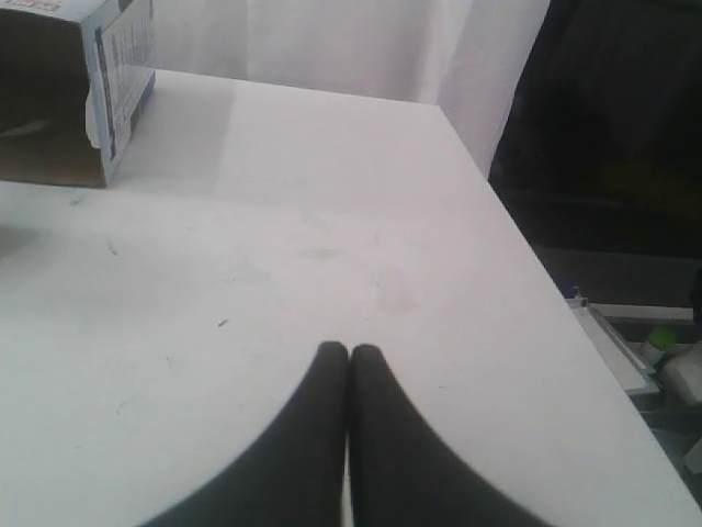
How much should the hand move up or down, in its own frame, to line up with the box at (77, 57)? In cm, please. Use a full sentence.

The up/down offset of the box at (77, 57) from the tool axis, in the gripper frame, is 5.8 cm up.

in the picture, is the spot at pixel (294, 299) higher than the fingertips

Yes.

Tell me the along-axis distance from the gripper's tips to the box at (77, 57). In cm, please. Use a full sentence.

Along the gripper's pointing direction, the box at (77, 57) lies ahead of the fingertips by 30.1 cm.

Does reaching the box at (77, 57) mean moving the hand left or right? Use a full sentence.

Horizontally, the box at (77, 57) is offset from the gripper to the left.

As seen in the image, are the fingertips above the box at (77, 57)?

No.

